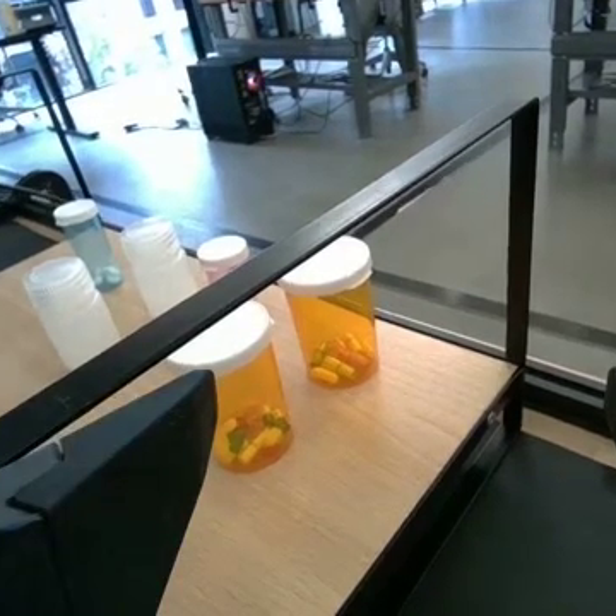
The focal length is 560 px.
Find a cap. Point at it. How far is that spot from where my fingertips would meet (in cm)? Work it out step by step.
Where the fingertips would meet: at (424, 404), depth: about 10.9 cm
Cap: at (334, 271), depth: about 25.7 cm
Ahead = object depth - fingertip depth = 25.7 - 10.9 = 14.8 cm
Right of the fingertips: about -2.7 cm
Down from the fingertips: about -3.6 cm
Straight-line distance = sqrt(ahead^2 + right^2 + down^2) = sqrt(14.8^2 + (-2.7)^2 + (-3.6)^2) = 15.5 cm
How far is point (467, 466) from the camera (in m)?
0.274
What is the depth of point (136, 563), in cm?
7.7
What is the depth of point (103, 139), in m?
3.964
